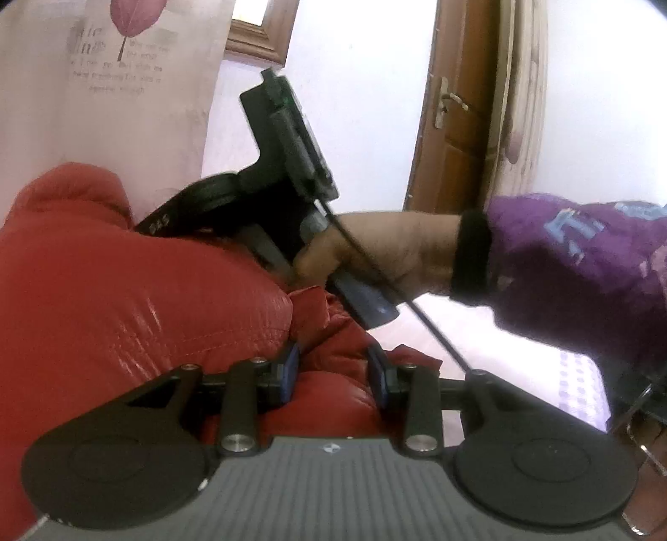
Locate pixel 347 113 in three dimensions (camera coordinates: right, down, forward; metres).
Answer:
(0.027, -0.318, 0.580)

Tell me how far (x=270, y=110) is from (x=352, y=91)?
48.7 cm

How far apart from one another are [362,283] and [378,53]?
24.06 inches

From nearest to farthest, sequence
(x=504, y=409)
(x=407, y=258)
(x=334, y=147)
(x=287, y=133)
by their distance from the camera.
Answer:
(x=504, y=409), (x=287, y=133), (x=407, y=258), (x=334, y=147)

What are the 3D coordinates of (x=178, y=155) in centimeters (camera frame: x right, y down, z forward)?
(-21.7, -16.2, 38.4)

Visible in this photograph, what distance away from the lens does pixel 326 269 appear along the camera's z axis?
0.199m

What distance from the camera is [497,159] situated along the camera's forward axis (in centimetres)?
87.5

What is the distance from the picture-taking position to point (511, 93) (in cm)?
78.3

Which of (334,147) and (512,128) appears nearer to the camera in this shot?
(334,147)

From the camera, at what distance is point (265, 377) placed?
0.098 metres

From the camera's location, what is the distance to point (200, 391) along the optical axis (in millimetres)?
89

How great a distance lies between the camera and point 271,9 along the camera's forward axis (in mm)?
383

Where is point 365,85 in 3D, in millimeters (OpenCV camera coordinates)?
(66, -390, 581)

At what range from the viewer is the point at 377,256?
0.632ft

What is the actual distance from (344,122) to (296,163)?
49.3 cm

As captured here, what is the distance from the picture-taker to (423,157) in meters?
0.775

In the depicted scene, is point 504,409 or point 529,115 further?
point 529,115

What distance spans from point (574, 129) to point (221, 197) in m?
1.245

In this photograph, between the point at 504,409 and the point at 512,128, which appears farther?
the point at 512,128

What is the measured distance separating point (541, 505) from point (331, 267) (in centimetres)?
17.4

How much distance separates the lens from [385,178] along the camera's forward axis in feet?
2.348

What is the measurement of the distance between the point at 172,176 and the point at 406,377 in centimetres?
41.9

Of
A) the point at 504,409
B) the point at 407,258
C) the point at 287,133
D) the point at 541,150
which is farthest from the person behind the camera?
the point at 541,150
